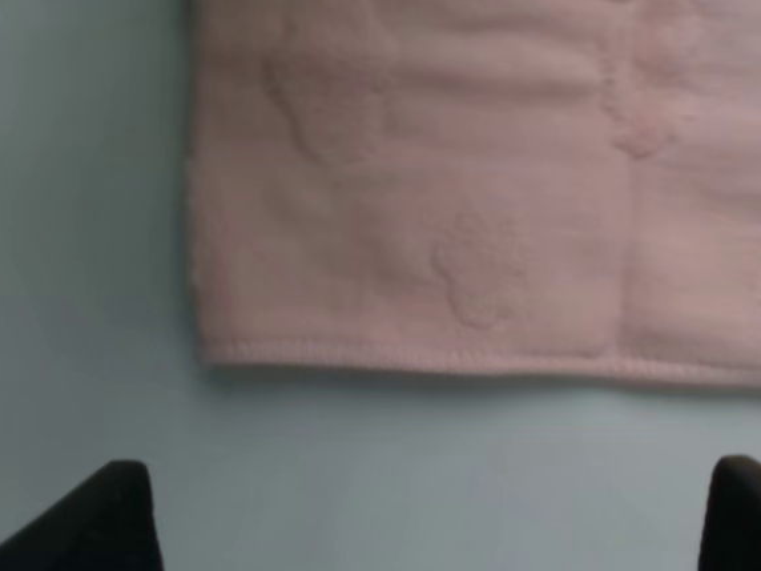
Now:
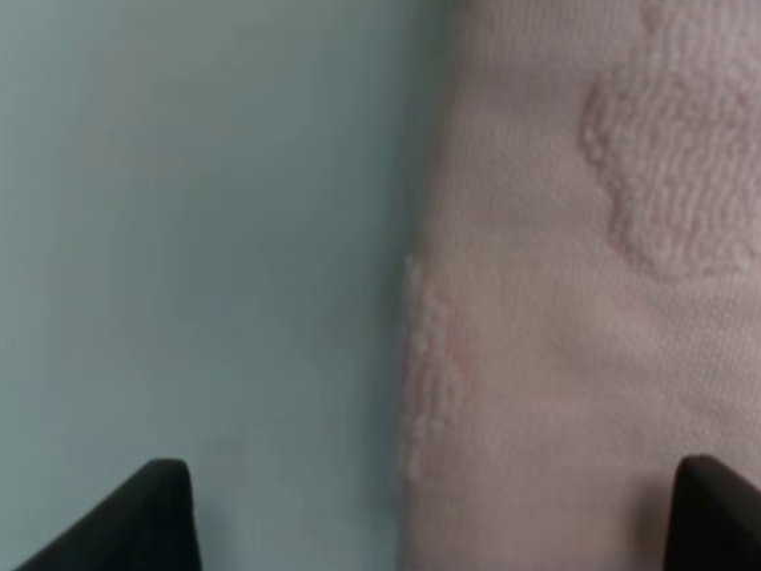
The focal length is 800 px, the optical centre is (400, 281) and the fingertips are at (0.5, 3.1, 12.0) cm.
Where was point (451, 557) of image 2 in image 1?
[221, 330]
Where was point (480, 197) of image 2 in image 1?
[218, 123]
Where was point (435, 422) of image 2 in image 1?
[205, 248]
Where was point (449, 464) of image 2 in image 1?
[215, 271]
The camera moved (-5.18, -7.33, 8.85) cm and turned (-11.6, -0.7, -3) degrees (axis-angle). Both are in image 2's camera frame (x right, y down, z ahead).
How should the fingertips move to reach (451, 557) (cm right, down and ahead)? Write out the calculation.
Match in image 1: (221, 330)
Lens distortion: small
With the camera's turn undone = (221, 330) rotated by (11.6, 0.7, 3) degrees = (232, 158)
Shift in y = 158 − 557 = -399 px
Pixels from centre = 158 − 281 = -123 px
Depth = (focal length × move down − pixels from centre × move ahead) / shift = (800 × (-7.33) − (-123) × 8.85) / (-399) = (-5864 − (-1088.55)) / (-399) = -4775.45 / (-399) = 12.0 cm
Right of the camera = (x − centre x) × depth / focal length = (451 − 400) × 12.0 / 800 = 0.8 cm
Down from the camera = (y − centre y) × depth / focal length = (557 − 281) × 12.0 / 800 = 4.1 cm
From the fingertips = (right, down, depth) − fingertips = (0.8, 4.1, 12.0) − (0.5, 3.1, 12.0) = (0.3, 1.0, 0.0) cm
Between the fingers? yes
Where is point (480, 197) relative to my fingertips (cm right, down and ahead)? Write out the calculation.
Match in image 1: (218, 123)
Lens distortion: small
With the camera's turn undone = (218, 123) rotated by (11.6, 0.7, 3) degrees = (230, -64)
Shift in y = -64 − 197 = -261 px
Pixels from centre = -64 − 281 = -345 px
Depth = (focal length × move down − pixels from centre × move ahead) / shift = (800 × (-7.33) − (-345) × 8.85) / (-261) = (-5864 − (-3053.25)) / (-261) = -2810.75 / (-261) = 10.8 cm
Right of the camera = (x − centre x) × depth / focal length = (480 − 400) × 10.8 / 800 = 1.1 cm
Down from the camera = (y − centre y) × depth / focal length = (197 − 281) × 10.8 / 800 = -1.1 cm
From the fingertips = (right, down, depth) − fingertips = (1.1, -1.1, 10.8) − (0.5, 3.1, 12.0) = (0.6, -4.2, -1.2) cm
Between the fingers? no
